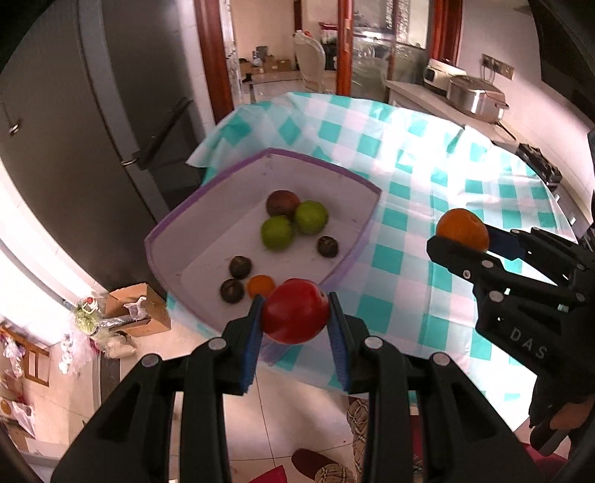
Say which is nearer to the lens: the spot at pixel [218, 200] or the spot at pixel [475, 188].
Should be the spot at pixel [218, 200].
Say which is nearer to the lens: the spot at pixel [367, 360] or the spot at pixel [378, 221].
Should be the spot at pixel [367, 360].
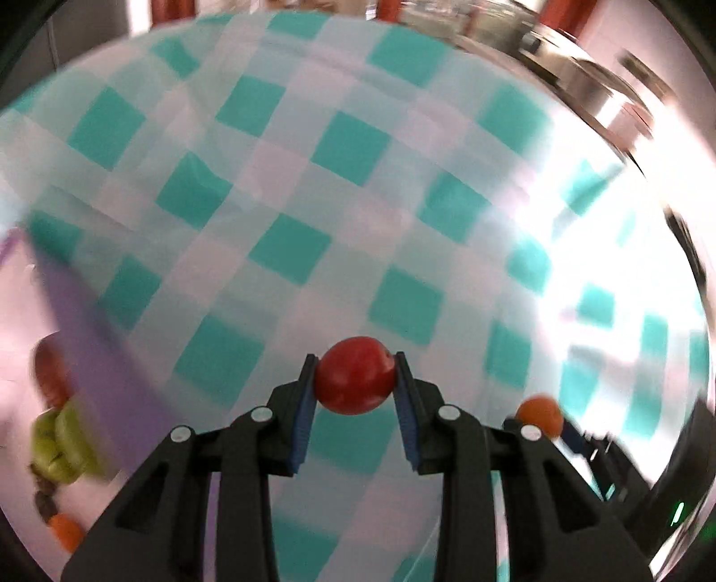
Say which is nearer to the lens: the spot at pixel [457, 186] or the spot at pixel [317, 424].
Should be the spot at pixel [317, 424].
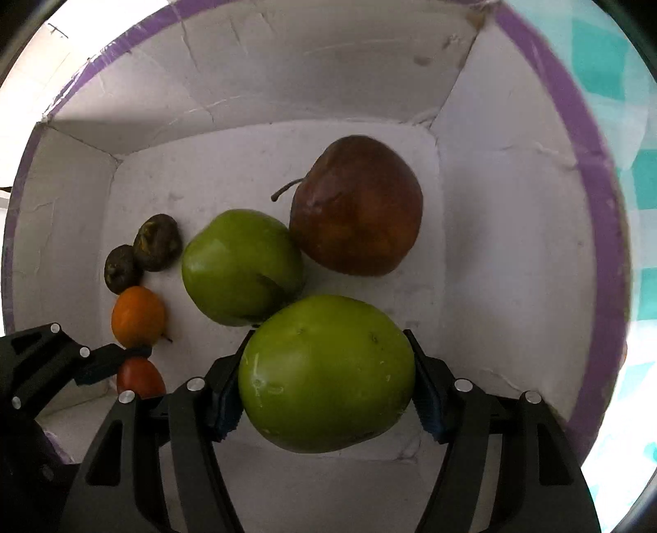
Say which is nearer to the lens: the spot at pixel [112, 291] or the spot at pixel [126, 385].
Should be the spot at pixel [126, 385].
